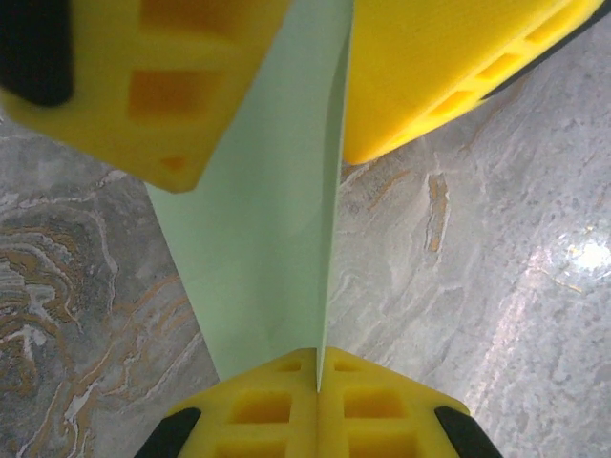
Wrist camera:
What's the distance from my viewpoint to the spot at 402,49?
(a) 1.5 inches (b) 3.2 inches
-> (b) 3.2 inches
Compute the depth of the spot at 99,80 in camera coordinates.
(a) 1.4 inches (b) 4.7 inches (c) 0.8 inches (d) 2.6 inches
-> (a) 1.4 inches
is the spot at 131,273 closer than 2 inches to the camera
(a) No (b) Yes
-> (a) No
